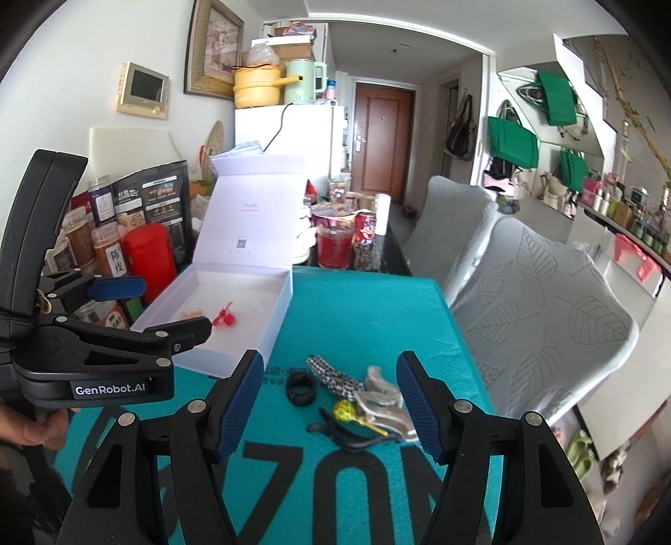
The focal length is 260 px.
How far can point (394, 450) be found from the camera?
25.5 cm

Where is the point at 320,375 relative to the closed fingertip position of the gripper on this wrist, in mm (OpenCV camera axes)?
(-13, 84, 202)

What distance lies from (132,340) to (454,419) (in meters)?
0.14

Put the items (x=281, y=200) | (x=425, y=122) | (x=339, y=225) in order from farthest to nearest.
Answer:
(x=425, y=122)
(x=339, y=225)
(x=281, y=200)

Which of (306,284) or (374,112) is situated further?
(374,112)

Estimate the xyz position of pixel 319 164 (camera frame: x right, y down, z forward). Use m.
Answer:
(-0.048, -0.558, 1.092)

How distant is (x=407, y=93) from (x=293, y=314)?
4.13 meters

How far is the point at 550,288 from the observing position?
377mm

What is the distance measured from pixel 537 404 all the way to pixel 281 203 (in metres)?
0.64

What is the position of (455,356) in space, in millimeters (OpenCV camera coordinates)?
(203, 114, 372)

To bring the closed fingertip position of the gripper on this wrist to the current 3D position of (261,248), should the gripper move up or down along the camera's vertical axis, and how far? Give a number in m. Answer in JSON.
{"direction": "up", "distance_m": 0.110}

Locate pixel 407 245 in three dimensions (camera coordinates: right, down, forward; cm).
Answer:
(34.2, -18.1, 110.0)

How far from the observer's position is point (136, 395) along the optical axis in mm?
85

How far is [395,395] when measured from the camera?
27.5 centimetres

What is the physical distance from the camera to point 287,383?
31.2 cm

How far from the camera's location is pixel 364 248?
73.5 cm

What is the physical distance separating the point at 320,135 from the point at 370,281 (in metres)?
0.84

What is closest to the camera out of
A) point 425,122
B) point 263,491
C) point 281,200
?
point 263,491

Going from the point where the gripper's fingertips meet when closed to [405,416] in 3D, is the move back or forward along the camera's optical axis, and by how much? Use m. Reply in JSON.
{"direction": "forward", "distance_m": 0.114}

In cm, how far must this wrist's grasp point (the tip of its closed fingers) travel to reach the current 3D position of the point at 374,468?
20.7

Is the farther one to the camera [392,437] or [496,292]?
[496,292]

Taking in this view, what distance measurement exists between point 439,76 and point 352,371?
351.3 centimetres

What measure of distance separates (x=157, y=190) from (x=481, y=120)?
2.05m

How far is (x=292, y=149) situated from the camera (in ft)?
3.43

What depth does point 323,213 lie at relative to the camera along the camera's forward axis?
657 mm

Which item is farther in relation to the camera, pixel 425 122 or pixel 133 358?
pixel 425 122

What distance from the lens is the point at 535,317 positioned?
0.39 metres
